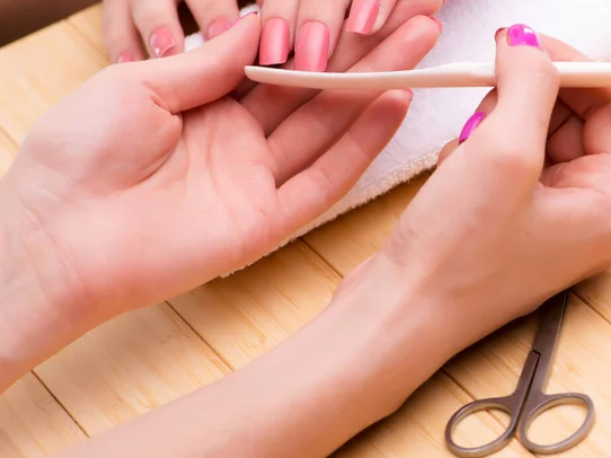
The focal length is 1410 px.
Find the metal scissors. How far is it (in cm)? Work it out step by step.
Position in the image: (529, 395)
Edge pixels: (481, 457), (567, 291)
Apparent size = √((567 - 481)² + (457 - 291)²) = 187 px
True size ≈ 6.3 cm
Distance = focal length · true size / apparent size = 1410 · 6.3 / 187 = 47.5 cm
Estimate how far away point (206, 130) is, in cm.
55.3
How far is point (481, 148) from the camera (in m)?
0.462
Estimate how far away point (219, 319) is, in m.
0.530
